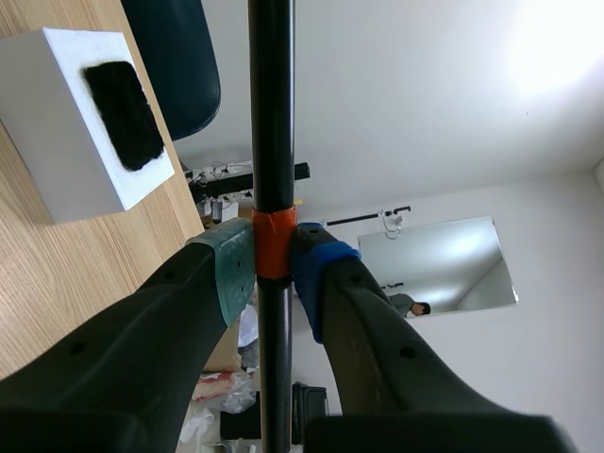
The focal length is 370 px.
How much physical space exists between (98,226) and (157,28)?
1.160ft

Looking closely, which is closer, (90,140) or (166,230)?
(90,140)

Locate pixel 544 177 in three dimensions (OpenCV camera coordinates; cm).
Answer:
(159.7, -31.6, 247.1)

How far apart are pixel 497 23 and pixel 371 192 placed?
125.9 cm

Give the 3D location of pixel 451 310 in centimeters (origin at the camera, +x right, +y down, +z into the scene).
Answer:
(90.3, 53.8, 231.3)

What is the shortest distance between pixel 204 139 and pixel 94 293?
1636 millimetres

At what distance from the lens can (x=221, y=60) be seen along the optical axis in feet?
4.85

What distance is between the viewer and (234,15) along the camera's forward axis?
4.295 feet

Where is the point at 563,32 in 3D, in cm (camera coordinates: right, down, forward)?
(100.4, -75.4, 142.9)

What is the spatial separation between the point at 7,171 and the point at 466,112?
6.232 feet

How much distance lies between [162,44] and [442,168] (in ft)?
6.55

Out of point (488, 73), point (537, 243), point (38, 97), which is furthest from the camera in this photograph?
point (537, 243)

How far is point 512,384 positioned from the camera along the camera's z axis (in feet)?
6.86

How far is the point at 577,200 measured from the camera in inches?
93.17

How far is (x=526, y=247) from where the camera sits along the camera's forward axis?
234.0cm

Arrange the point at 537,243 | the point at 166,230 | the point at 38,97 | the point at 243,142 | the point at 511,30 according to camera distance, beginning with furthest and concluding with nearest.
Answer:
1. the point at 537,243
2. the point at 243,142
3. the point at 511,30
4. the point at 166,230
5. the point at 38,97

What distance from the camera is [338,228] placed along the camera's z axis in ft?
8.81

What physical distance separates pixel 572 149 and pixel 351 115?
143.2 cm

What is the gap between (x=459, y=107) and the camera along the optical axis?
1775 millimetres

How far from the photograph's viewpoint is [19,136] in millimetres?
316

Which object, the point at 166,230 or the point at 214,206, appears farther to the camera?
the point at 214,206

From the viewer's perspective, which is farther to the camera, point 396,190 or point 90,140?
point 396,190

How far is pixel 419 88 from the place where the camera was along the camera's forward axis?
64.76 inches
